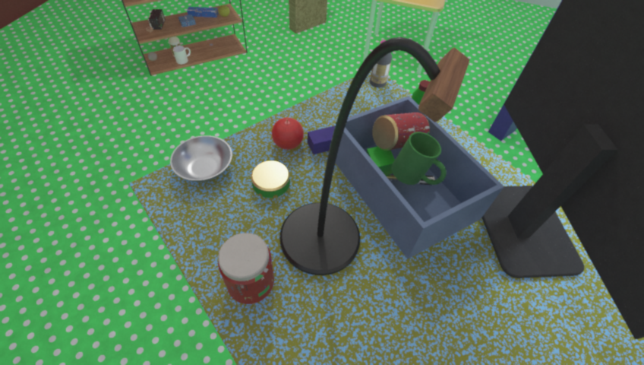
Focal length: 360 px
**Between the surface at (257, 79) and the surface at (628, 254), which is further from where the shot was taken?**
the surface at (257, 79)

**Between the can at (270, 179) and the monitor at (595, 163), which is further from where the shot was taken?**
the can

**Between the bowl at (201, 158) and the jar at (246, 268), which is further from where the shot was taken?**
the bowl

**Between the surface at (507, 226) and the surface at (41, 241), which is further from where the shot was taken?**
the surface at (41, 241)

